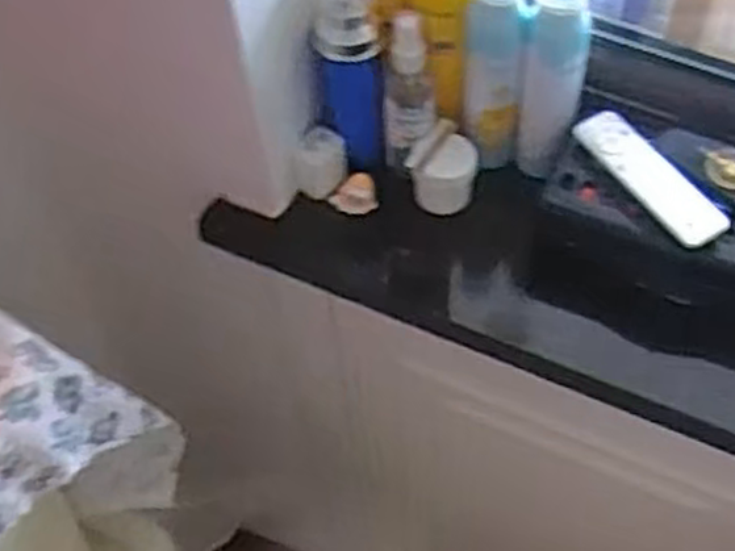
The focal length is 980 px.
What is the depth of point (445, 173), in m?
0.744
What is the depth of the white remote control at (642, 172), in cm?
70.9
